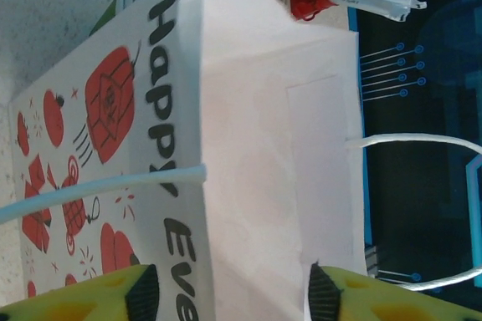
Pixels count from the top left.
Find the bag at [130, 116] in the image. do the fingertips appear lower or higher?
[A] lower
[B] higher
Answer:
A
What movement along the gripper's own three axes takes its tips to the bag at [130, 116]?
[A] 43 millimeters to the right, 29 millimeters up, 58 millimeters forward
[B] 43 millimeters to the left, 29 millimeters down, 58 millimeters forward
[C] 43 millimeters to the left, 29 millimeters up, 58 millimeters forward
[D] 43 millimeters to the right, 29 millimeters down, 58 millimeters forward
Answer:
C
